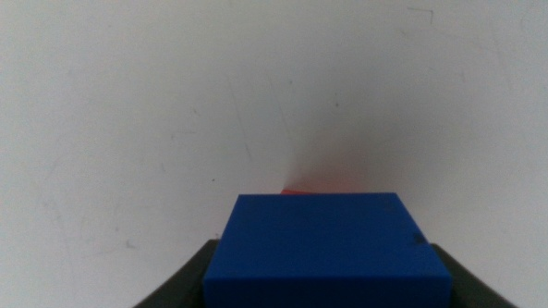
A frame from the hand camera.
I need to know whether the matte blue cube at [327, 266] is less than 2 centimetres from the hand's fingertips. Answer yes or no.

yes

